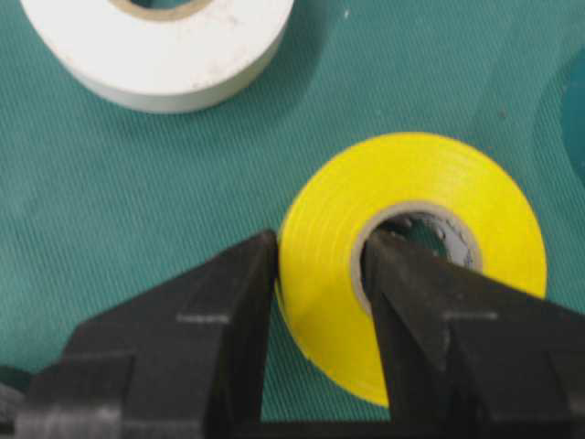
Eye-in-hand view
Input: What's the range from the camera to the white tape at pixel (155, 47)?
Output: 15.7 centimeters.
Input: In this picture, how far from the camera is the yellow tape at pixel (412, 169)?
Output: 15.9 centimeters.
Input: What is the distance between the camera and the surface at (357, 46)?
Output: 18.4 centimeters.
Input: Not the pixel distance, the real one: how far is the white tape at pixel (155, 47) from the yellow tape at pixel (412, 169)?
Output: 7.6 centimeters.
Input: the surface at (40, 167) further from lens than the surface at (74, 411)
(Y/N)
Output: Y.
